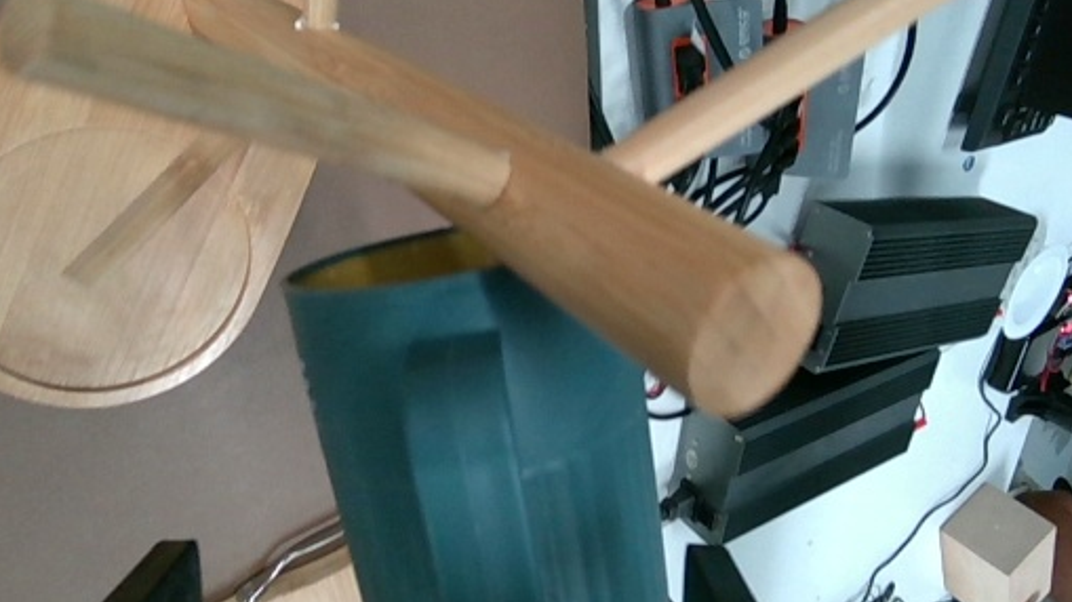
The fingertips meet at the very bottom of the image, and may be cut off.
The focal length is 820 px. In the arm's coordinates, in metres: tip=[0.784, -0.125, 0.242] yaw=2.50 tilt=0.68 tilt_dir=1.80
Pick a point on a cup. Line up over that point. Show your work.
Cup: pixel (483, 432)
Going straight down, the gripper lands at: (441, 591)
Offset right in the picture ≈ 0.006 m
Offset up in the picture ≈ 0.043 m
Picture right, in the arm's axes = (cos(yaw), sin(yaw)) = (cos(2.50), sin(2.50)) = (-0.801, 0.598)
Picture up, in the arm's axes = (-sin(yaw), cos(yaw)) = (-0.598, -0.801)
Move = offset right × picture right + offset up × picture up = 0.006 × (-0.801, 0.598) + 0.043 × (-0.598, -0.801) = (-0.031, -0.031) m
New position = tip + move = (0.784, -0.125) + (-0.031, -0.031) = (0.753, -0.156) m
Length of the move = √((-0.031)² + (-0.031)²) = 0.044 m
Lined up already (within 0.02 m)? 0.044 ≥ 0.02, so no
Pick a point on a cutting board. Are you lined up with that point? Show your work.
Cutting board: pixel (95, 241)
Going straight down, the gripper lands at: (441, 591)
Offset right in the picture ≈ -0.032 m
Offset up in the picture ≈ -0.006 m (measured parallel to the ground, though from here the point appears above the landing spot)
Picture right, in the arm's axes = (cos(yaw), sin(yaw)) = (cos(2.50), sin(2.50)) = (-0.801, 0.598)
Picture up, in the arm's axes = (-sin(yaw), cos(yaw)) = (-0.598, -0.801)
Move = offset right × picture right + offset up × picture up = -0.032 × (-0.801, 0.598) + (-0.006) × (-0.598, -0.801) = (0.029, -0.014) m
New position = tip + move = (0.784, -0.125) + (0.029, -0.014) = (0.813, -0.139) m
Length of the move = √(0.029² + (-0.014)²) = 0.032 m
Lined up (within 0.02 m)? 0.032 ≥ 0.02, so no
